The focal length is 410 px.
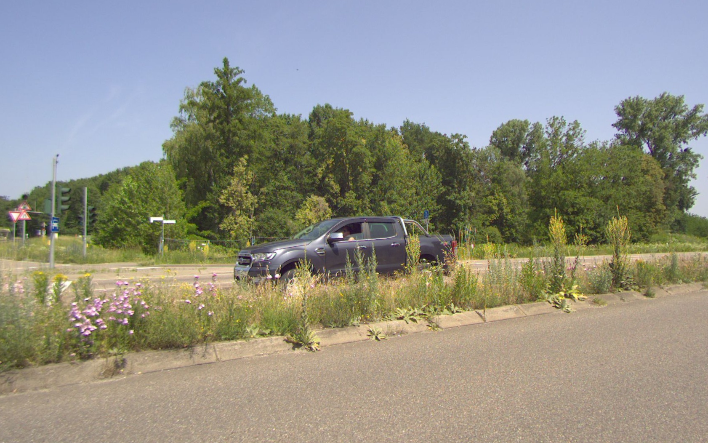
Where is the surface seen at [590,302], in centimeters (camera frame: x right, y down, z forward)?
(440, 146, 786)

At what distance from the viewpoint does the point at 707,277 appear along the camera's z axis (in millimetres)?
11265

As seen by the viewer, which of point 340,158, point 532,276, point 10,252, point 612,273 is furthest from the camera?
point 340,158

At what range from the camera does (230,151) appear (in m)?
47.6

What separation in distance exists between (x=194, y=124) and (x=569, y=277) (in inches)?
2109

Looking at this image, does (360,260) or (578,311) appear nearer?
(360,260)

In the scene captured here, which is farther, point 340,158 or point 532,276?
point 340,158

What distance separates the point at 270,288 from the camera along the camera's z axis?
215 inches

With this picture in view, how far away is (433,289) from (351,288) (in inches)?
54.9

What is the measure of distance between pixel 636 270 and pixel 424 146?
66844 millimetres

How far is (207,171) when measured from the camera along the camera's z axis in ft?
200

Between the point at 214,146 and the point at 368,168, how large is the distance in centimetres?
2028

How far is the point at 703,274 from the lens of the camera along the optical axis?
1145 centimetres

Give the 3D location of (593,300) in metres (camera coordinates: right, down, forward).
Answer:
(4.54, 1.43, 8.00)

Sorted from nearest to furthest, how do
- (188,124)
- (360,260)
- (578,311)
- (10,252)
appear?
(10,252), (360,260), (578,311), (188,124)

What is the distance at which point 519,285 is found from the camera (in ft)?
25.2

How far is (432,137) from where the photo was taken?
244 ft

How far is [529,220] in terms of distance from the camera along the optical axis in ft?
170

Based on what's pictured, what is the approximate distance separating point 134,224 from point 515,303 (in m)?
34.5

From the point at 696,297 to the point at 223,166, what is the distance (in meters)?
45.0

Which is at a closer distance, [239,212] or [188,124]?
[239,212]

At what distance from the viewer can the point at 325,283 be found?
20.4 feet

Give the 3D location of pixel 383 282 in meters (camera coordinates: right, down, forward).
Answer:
(0.44, 0.89, 6.28)
